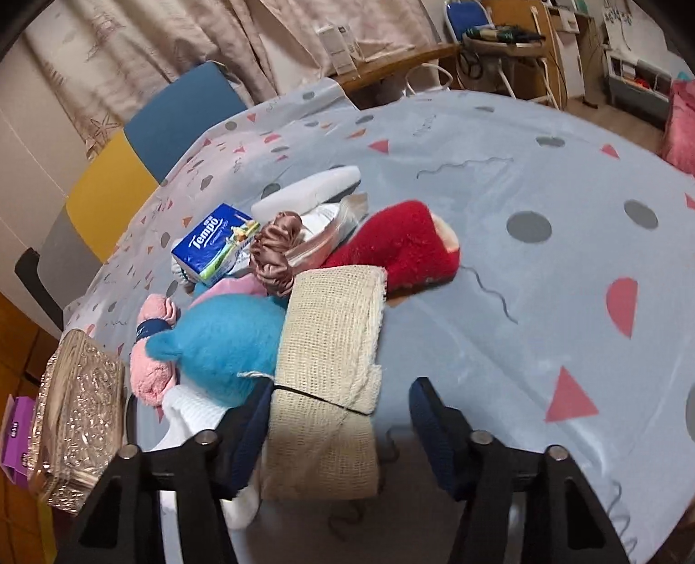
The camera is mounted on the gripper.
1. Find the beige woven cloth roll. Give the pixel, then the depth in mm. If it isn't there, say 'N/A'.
<330, 348>, 112 mm
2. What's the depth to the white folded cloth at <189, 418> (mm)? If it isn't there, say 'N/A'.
~126 mm
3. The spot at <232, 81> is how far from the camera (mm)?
~724 mm
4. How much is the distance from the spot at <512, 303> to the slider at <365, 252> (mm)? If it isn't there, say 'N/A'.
N/A
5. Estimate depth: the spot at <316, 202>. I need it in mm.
~208 mm
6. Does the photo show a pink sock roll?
Yes
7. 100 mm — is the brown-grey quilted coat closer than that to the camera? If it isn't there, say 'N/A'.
N/A
